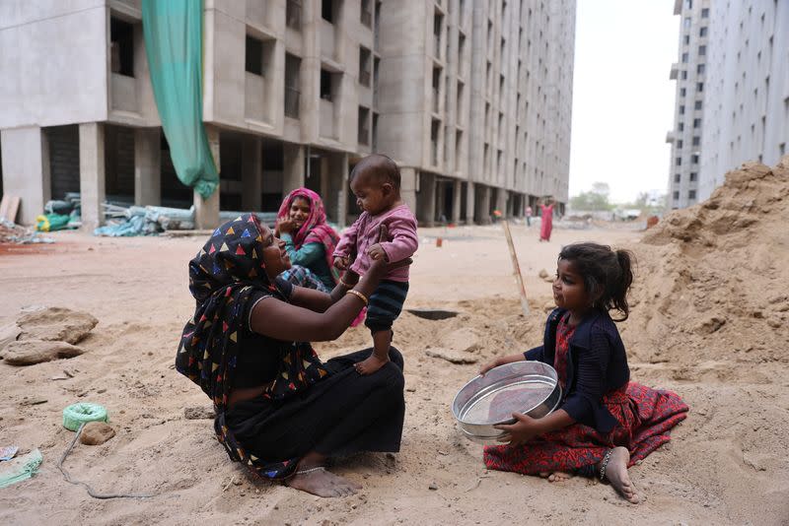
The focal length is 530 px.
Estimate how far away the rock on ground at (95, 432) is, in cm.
251.6
